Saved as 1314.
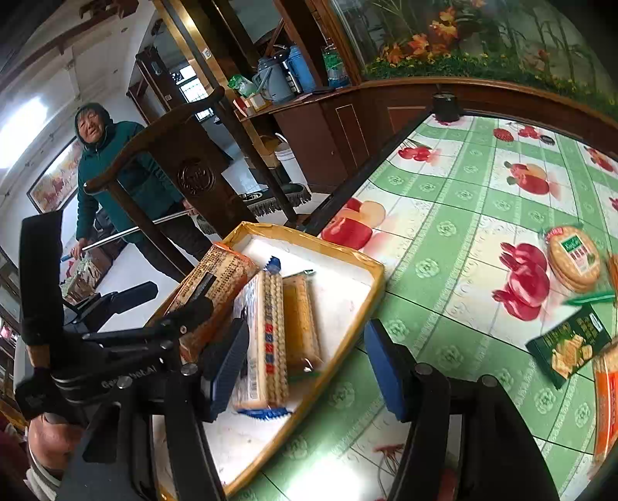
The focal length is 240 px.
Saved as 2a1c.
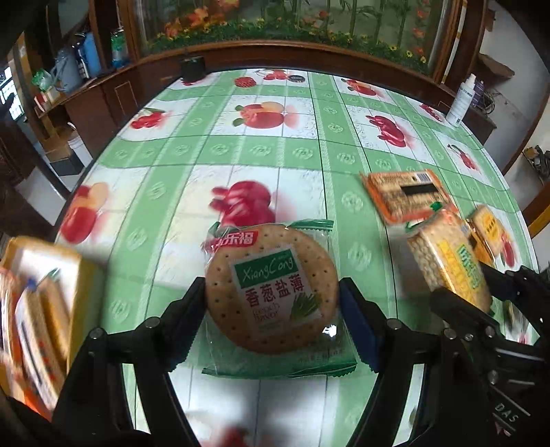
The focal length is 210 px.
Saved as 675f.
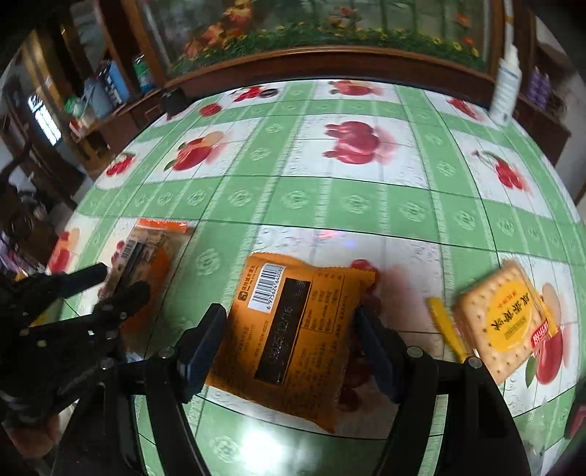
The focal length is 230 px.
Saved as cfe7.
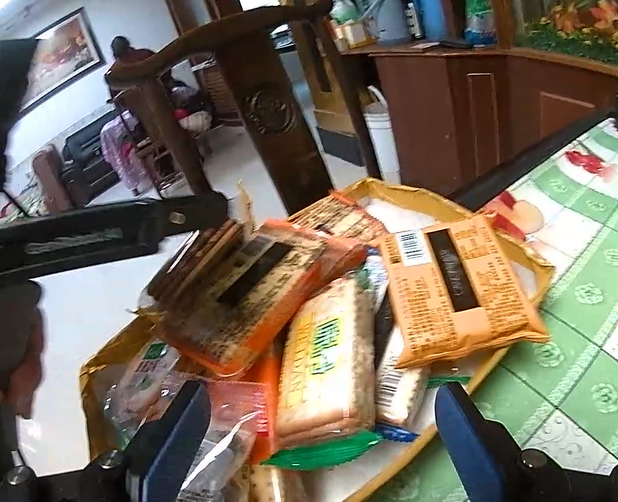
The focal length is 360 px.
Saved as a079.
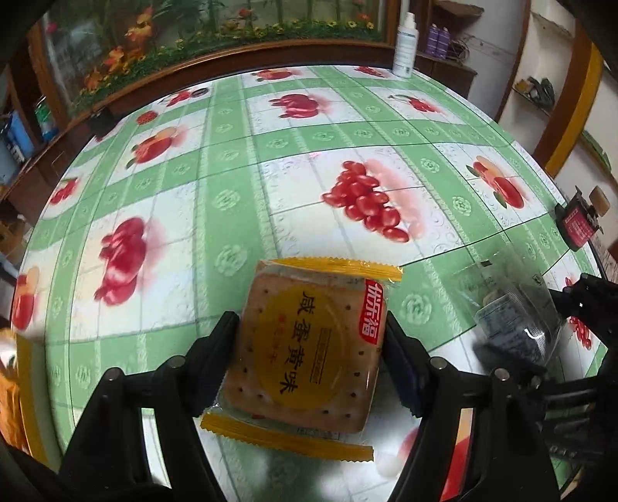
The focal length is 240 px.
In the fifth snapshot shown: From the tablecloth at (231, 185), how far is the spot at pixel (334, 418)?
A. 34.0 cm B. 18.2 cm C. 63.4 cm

B

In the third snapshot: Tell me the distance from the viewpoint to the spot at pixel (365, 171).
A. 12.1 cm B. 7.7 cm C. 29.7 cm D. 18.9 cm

D

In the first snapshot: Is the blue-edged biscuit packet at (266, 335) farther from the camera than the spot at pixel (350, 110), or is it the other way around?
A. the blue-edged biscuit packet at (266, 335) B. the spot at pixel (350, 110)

B

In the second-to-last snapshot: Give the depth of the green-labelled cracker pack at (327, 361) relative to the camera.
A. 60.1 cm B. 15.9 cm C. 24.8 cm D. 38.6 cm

B

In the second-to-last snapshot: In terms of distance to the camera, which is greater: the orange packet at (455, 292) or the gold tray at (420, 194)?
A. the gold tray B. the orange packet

A

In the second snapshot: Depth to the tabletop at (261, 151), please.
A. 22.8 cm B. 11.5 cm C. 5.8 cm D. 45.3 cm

A

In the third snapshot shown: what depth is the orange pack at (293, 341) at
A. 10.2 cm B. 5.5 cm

A

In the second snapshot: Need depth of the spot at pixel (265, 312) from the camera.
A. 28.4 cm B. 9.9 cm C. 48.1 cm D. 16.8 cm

B

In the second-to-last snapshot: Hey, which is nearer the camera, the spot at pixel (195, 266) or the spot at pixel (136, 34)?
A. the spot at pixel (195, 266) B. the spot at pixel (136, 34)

A

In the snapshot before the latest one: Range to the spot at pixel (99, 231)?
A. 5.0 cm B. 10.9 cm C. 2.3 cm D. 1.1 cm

B

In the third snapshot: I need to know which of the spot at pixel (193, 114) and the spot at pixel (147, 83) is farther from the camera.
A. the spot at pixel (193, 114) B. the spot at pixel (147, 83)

B

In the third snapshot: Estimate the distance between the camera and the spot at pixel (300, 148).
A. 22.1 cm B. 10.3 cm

A

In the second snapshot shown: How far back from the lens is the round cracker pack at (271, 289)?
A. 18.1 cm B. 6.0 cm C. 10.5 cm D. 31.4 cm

C

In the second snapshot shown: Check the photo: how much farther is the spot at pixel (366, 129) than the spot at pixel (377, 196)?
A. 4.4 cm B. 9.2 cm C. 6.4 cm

B

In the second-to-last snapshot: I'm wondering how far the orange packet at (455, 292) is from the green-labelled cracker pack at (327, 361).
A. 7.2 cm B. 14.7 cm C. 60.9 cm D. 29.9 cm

A

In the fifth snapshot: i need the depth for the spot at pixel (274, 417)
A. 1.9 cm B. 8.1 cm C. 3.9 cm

B

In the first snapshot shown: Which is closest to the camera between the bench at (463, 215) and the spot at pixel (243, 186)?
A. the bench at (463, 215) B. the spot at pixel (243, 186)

A

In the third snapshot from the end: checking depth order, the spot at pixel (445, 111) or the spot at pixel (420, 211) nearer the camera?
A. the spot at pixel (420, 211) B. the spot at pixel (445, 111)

A

